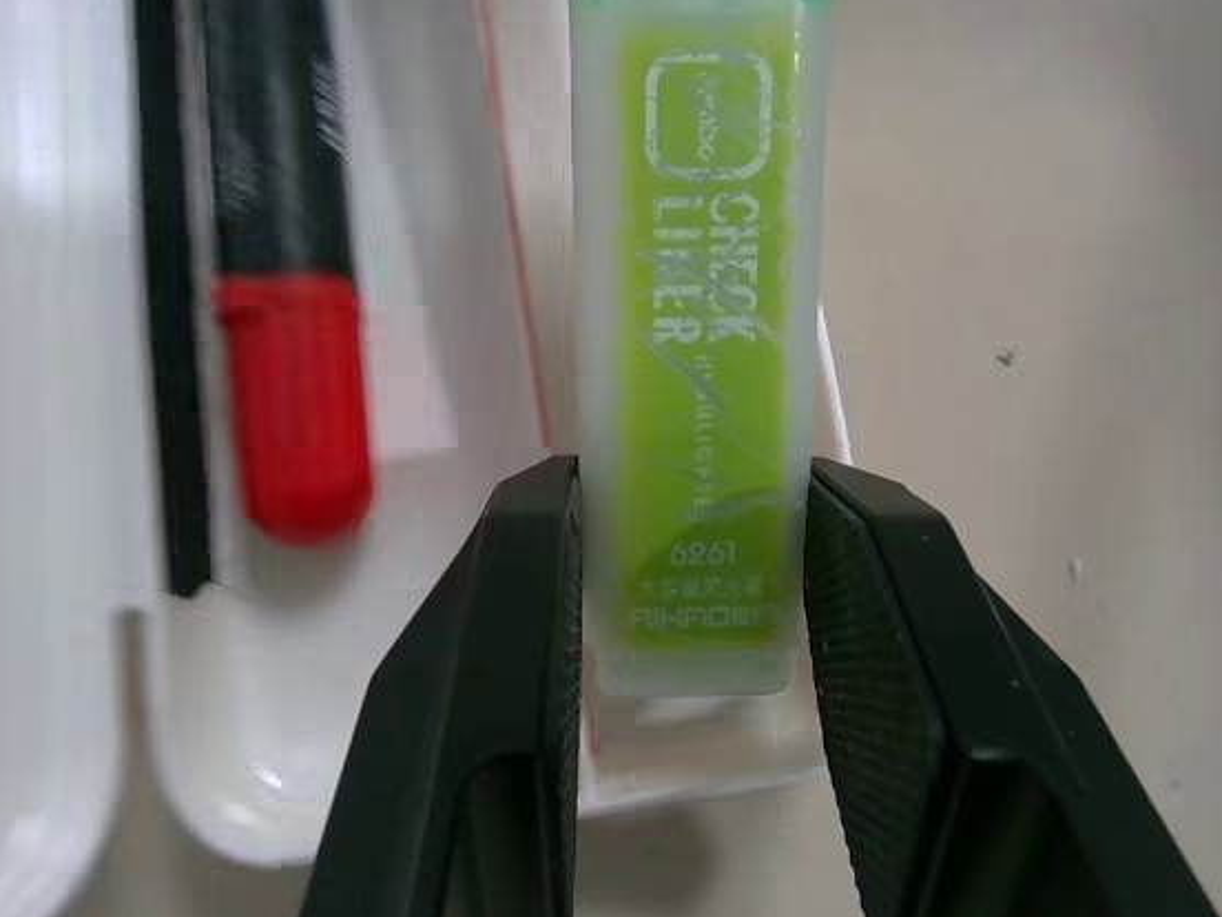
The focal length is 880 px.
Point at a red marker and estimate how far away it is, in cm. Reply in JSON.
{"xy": [288, 300], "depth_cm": 11.3}
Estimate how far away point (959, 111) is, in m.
0.143
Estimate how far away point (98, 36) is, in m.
0.120
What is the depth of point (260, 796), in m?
0.111
